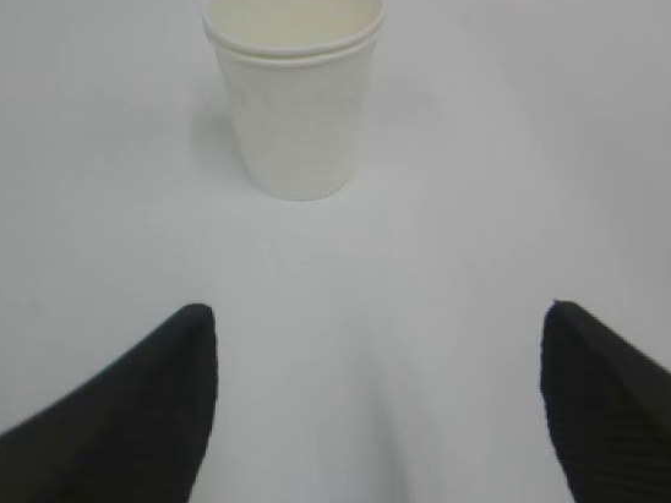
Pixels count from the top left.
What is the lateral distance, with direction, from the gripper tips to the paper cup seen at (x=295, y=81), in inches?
1.2 in to the left
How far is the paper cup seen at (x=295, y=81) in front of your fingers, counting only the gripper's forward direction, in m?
about 0.123 m
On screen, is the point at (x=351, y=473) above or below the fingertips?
below
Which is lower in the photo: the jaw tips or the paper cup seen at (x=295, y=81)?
the jaw tips
